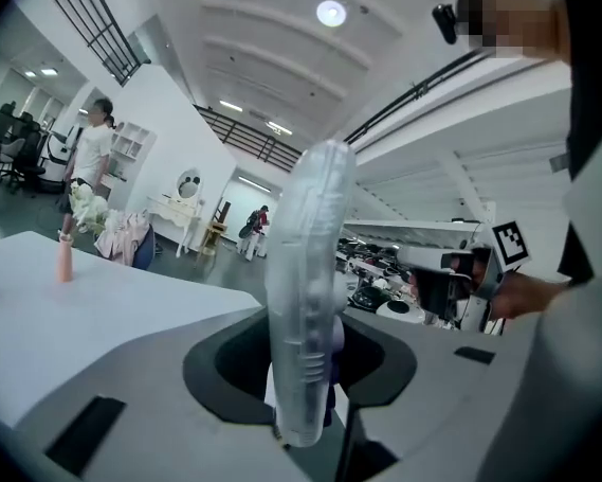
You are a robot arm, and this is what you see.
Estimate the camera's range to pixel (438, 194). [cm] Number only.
203.6

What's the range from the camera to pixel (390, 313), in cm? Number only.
106.9

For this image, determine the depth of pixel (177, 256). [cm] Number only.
230.5

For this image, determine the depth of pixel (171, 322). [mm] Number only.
404

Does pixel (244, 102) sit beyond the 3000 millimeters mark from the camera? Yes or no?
Yes.

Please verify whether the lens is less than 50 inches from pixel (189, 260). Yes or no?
No.

